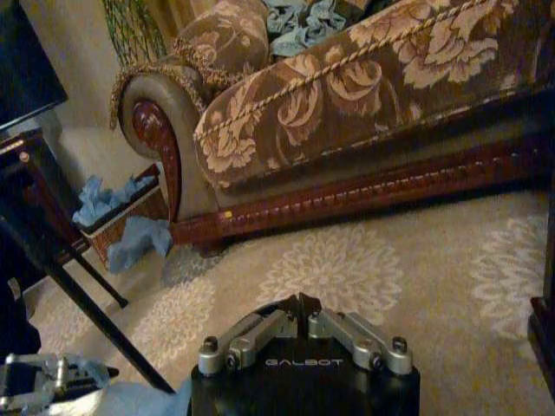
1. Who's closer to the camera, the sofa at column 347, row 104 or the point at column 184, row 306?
Going with the sofa at column 347, row 104.
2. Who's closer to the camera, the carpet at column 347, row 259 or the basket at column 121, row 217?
Going with the carpet.
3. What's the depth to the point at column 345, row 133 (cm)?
Approximately 75.0 cm.
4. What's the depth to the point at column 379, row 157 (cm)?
84.1 cm.
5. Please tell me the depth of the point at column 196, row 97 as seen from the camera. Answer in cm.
99.4 cm, roughly.
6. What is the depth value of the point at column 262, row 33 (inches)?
That's 45.6 in.
